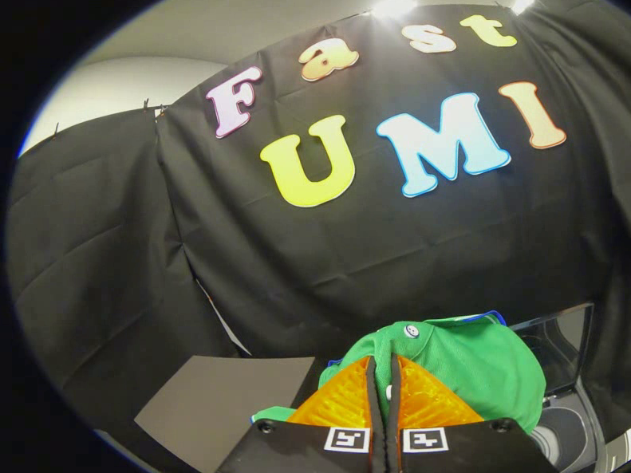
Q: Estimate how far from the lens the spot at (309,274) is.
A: About 89.8 centimetres
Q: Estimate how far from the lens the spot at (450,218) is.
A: About 71.1 centimetres
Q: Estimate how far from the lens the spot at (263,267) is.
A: About 95.2 centimetres
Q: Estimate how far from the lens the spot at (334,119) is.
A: About 82.4 centimetres
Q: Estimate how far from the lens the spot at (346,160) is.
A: About 82.2 centimetres
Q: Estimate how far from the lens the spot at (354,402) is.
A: About 8.5 centimetres
